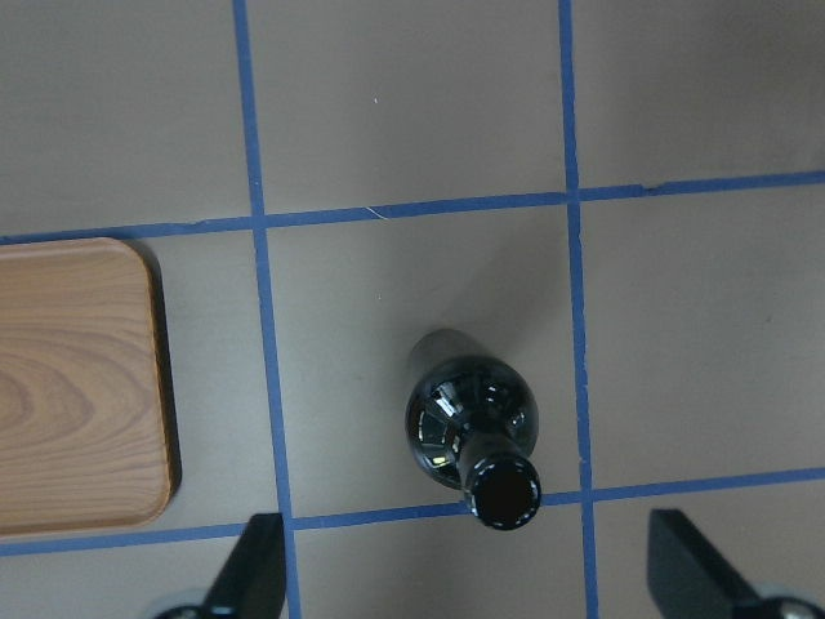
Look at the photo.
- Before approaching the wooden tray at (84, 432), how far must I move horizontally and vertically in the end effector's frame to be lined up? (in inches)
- In the gripper's own frame, pointing the fingers straight at the wooden tray at (84, 432) calls for a shift of 10.8 in to the left and 2.8 in down.
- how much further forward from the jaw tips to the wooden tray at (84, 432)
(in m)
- The remaining forward travel before the fingers are even with the wooden tray at (84, 432) is 0.297 m.
